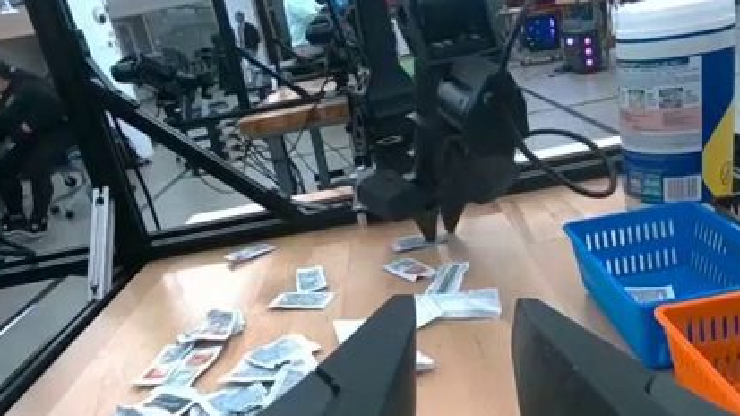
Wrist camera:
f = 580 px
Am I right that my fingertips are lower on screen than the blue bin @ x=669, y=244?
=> Yes
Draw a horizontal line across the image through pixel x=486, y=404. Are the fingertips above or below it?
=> Above
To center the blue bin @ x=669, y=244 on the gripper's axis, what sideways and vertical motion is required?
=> 0.208 m right, 0.123 m down
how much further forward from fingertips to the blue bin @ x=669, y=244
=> Approx. 0.367 m
